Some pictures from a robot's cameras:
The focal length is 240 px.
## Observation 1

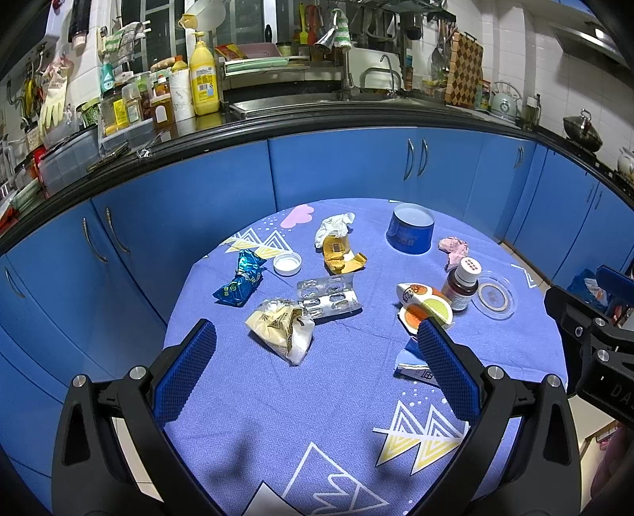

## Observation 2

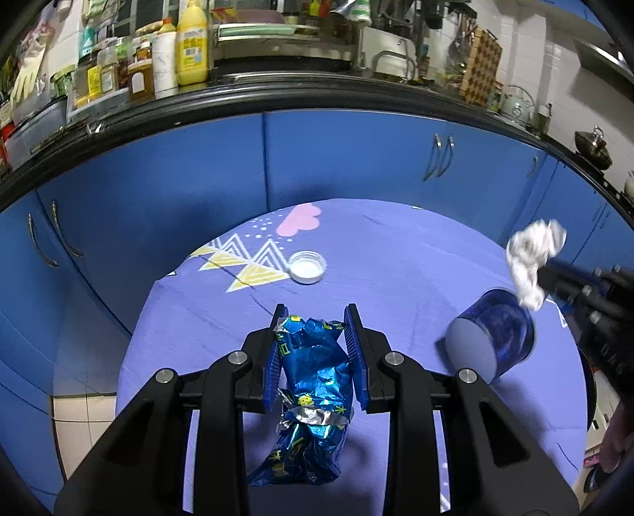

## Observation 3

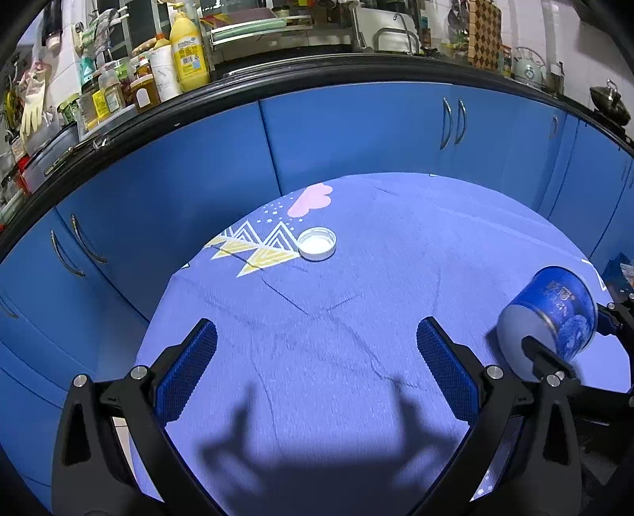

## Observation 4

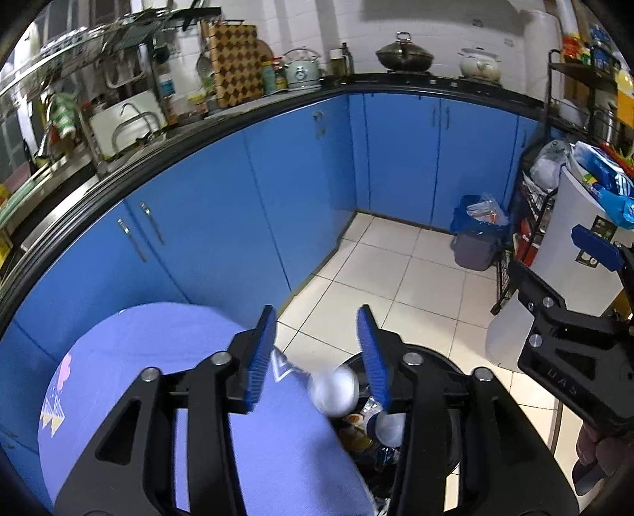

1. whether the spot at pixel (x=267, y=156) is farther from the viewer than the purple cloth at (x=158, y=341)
Yes
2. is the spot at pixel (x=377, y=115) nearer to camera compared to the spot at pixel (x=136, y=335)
No
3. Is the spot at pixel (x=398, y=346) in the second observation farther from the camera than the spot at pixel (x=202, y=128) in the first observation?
No
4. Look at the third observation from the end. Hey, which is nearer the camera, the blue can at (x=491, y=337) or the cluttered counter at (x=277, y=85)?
The blue can
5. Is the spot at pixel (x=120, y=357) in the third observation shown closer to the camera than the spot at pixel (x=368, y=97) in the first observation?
Yes
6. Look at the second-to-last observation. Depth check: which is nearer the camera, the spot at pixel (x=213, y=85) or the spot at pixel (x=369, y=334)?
The spot at pixel (x=369, y=334)
